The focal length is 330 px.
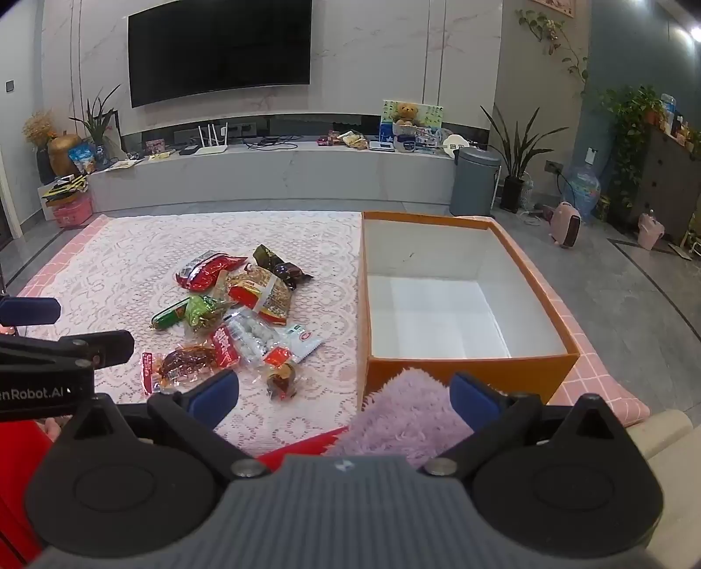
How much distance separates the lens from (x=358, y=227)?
0.699m

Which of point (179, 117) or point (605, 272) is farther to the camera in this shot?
point (179, 117)

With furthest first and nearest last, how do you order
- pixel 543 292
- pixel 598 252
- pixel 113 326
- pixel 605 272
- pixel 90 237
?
pixel 598 252, pixel 605 272, pixel 90 237, pixel 113 326, pixel 543 292

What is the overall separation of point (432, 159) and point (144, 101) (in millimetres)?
1901

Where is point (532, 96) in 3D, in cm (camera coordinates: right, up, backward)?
(125.3, 135.1, -165.3)

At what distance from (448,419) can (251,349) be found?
27.8 centimetres

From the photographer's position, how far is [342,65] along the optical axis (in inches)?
63.88

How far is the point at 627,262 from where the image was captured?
5.032ft

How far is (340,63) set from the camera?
1.612 metres

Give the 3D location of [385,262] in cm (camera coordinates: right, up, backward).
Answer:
(6.4, 5.7, -54.0)

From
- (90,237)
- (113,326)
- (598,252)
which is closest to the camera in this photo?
(113,326)

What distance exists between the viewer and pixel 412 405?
0.181 meters

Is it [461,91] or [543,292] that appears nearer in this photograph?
[543,292]

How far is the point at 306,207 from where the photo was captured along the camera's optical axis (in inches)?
71.78

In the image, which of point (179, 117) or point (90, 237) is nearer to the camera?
point (90, 237)

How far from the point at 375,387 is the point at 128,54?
2.572m

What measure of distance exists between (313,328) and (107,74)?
2521 mm

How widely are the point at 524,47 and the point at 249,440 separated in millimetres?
2467

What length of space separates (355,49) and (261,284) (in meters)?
1.849

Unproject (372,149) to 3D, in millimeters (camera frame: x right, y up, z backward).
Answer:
(151, 845, -1763)

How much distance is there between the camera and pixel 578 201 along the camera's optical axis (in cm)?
188.1

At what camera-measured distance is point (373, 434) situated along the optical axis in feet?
0.544

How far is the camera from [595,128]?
5.540ft
